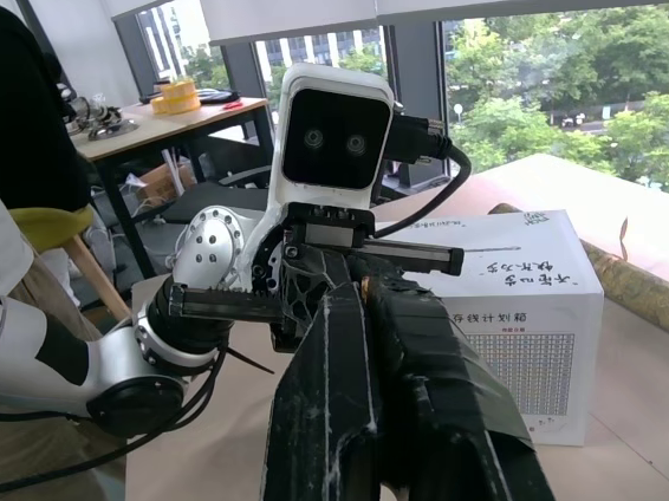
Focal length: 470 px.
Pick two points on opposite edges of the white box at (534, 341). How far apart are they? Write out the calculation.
Physical span ≈ 17.7 cm
Edges: (472, 217), (583, 439)
Apparent span = √((583 - 472)² + (439 - 217)²) = 248 px
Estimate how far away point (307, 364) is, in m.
0.07
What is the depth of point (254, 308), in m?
0.18
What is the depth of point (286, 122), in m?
0.18
